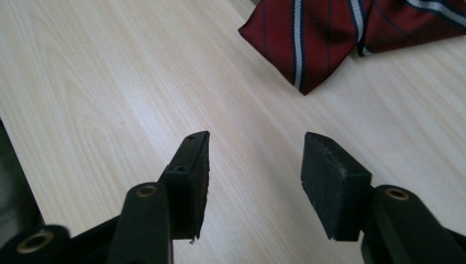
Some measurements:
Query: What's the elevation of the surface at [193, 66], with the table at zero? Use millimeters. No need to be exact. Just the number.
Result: 0
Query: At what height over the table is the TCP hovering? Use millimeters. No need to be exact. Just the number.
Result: 51
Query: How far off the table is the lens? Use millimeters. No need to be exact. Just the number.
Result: 163
